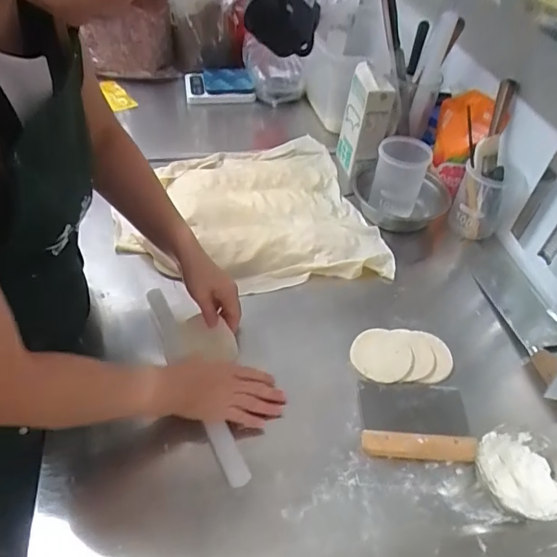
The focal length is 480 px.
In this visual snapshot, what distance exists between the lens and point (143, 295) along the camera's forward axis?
0.750 meters

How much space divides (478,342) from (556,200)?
0.311 metres

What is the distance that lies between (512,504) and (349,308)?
1.182ft

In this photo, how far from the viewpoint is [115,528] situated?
582 millimetres

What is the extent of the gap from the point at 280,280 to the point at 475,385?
0.448 meters

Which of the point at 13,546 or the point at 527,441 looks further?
the point at 13,546

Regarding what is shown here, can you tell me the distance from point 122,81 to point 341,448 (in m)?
1.050

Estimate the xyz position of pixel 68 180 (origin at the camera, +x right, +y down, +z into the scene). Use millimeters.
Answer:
(-202, -94, 467)

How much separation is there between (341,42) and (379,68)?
325 mm

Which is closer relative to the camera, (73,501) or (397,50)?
(73,501)

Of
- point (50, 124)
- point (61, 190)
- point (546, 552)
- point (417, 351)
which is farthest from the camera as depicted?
point (417, 351)

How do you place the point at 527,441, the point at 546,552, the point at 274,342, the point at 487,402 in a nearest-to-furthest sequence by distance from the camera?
the point at 546,552
the point at 527,441
the point at 274,342
the point at 487,402

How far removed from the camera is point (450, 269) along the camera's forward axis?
990 millimetres

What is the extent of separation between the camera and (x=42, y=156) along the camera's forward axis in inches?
16.61

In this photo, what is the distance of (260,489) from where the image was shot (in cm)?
59.2

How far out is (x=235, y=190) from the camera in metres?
0.964

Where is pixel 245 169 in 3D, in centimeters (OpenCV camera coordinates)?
(-7.1, -23.4, 104.0)

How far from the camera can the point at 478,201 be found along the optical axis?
90.2 centimetres

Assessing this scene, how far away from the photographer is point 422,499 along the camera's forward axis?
1.927ft

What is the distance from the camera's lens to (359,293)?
2.673 ft

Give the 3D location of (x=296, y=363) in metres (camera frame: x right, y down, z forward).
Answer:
(0.030, 0.139, 0.793)

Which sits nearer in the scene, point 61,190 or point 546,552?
point 61,190

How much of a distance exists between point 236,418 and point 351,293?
0.304 m
